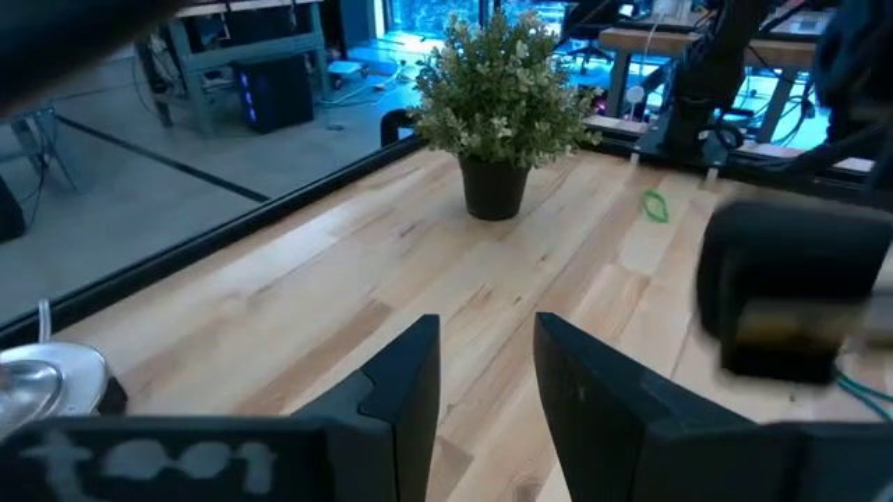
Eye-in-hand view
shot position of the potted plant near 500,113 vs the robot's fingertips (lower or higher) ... higher
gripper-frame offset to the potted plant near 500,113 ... right by 3.6 cm; up by 3.6 cm; forward by 35.3 cm
